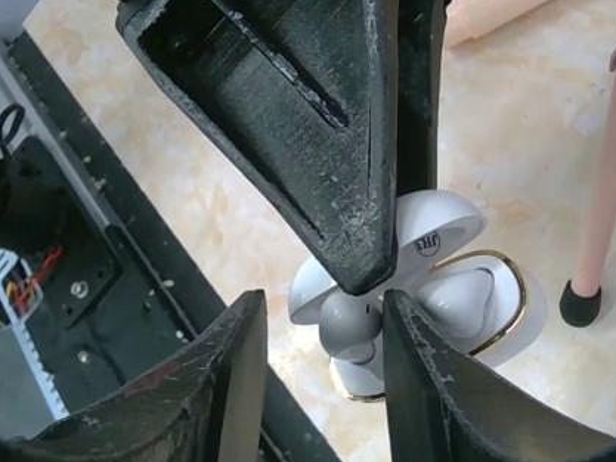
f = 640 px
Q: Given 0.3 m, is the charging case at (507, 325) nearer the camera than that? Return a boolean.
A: True
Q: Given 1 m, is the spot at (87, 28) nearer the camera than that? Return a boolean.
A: True
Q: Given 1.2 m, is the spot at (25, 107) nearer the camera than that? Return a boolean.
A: True
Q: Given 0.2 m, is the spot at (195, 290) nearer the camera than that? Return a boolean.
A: False
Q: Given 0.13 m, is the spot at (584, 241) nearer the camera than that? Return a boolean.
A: False
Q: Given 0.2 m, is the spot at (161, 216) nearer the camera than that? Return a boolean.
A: False
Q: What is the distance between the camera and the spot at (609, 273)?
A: ~0.335 m
